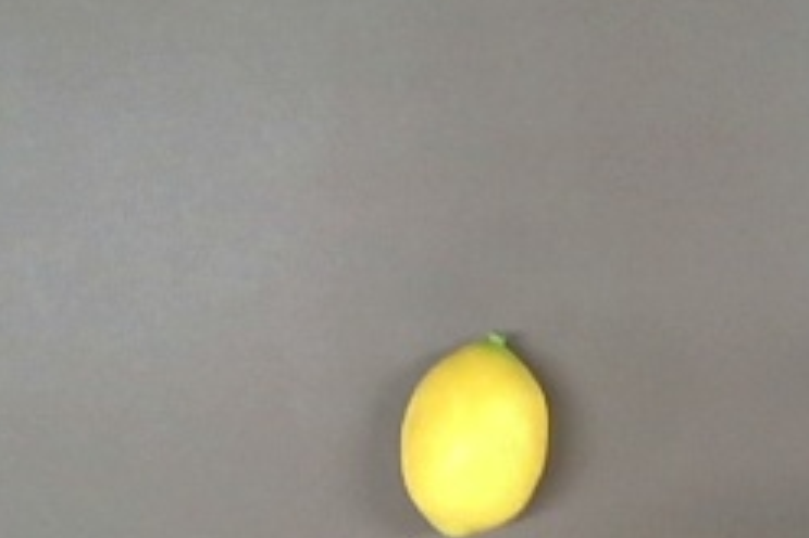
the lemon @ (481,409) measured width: 0.06 metres
